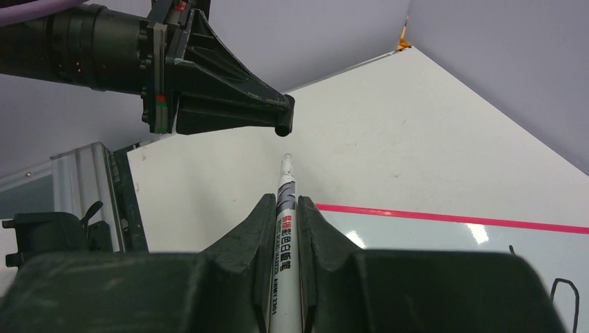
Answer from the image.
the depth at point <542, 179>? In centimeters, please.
Around 50.5 centimeters
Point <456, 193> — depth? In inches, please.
Around 19.5 inches
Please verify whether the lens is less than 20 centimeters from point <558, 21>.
No
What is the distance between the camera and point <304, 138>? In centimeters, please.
Around 58.1 centimeters
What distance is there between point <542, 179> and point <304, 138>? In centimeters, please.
Around 41.5 centimeters
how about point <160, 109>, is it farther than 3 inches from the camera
Yes
